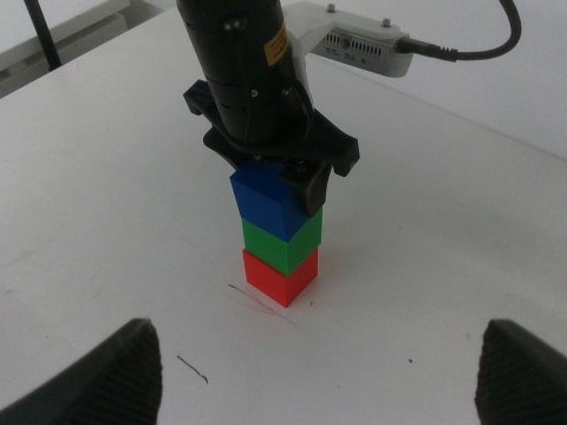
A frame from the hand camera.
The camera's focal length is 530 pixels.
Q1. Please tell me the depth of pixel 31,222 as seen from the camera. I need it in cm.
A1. 58.1 cm

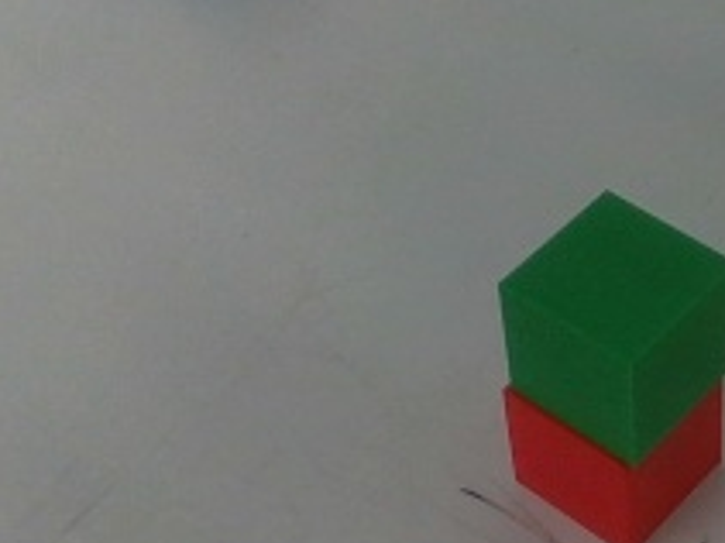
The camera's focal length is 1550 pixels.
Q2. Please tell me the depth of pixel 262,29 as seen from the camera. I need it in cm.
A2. 69.6 cm

